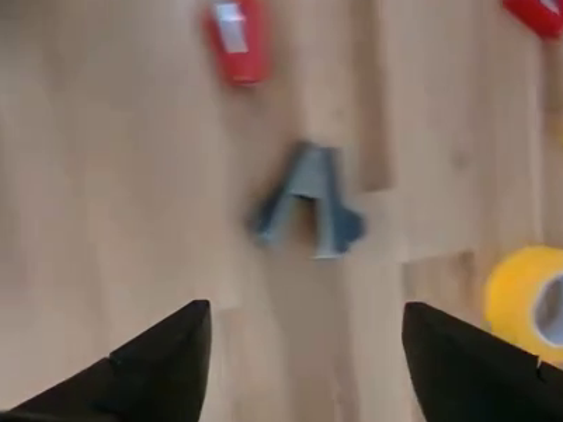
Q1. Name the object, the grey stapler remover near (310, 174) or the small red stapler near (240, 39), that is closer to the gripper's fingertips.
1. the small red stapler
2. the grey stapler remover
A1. 2.

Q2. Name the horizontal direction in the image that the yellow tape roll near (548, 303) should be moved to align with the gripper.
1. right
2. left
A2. 2.

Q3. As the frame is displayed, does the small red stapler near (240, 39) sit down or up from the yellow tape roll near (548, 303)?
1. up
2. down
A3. 1.

